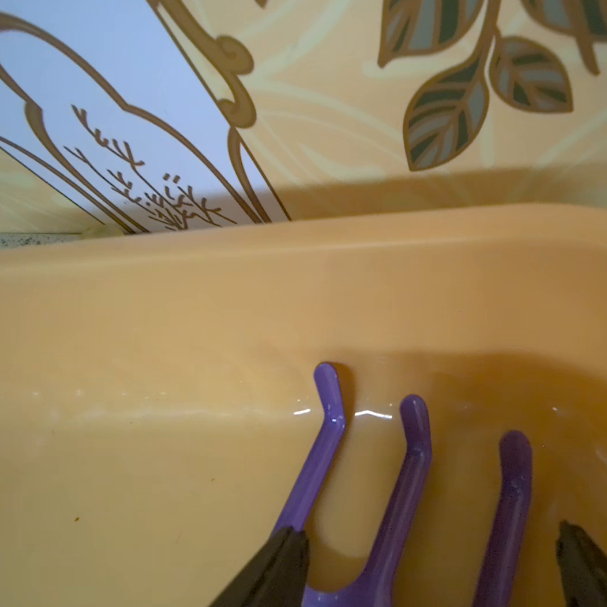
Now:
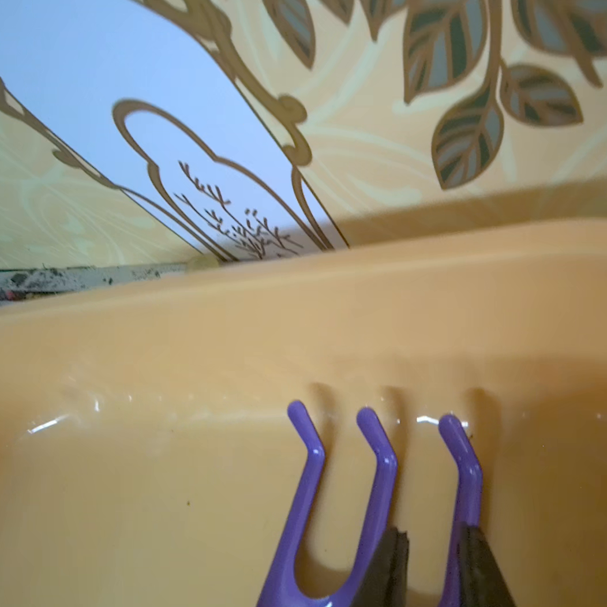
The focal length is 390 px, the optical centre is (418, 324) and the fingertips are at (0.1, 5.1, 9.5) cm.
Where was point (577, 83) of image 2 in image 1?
[574, 67]
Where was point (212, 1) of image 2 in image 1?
out of view
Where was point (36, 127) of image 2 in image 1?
out of view
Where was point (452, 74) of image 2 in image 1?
[439, 37]
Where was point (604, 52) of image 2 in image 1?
out of view
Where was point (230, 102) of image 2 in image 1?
[149, 36]
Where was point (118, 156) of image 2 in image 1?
out of view
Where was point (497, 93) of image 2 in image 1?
[486, 67]
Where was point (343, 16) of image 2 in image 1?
out of view
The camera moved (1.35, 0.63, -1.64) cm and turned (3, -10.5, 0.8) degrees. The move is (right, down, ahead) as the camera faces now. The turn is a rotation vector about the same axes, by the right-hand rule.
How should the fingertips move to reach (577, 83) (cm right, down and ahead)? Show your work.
In image 1: (574, 67)
Lens distortion: small
Without the rotation = (574, 67) rotated by (-3, 10.5, -0.8) degrees = (653, 70)
Parallax in x = 653 − 577 = 76 px
Pixels from centre = 653 − 418 = 235 px
Depth = (focal length × move right − pixels from centre × move ahead) ÷ parallax = (390 × 1.35 − 235 × (-1.64)) ÷ 76 = (526.5 − (-385.4)) ÷ 76 = 911.9 ÷ 76 = 12.0 cm
Right of the camera ≈ 4.9 cm
Down from the camera ≈ -6.9 cm
Offset = (right, down, depth) − fingertips = (4.9, -6.9, 12.0) − (0.1, 5.1, 9.5) = (4.8, -12.0, 2.5) cm
Between the fingers? no
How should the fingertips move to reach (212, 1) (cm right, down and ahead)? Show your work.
In image 1: out of view, so can't triangulate
Depth by eye ≈ 12.2 cm
Right of the camera ≈ -6.5 cm
Down from the camera ≈ -9.4 cm
Offset = (right, down, depth) − fingertips = (-6.5, -9.4, 12.2) − (0.1, 5.1, 9.5) = (-6.6, -14.5, 2.7) cm
Between the fingers? no
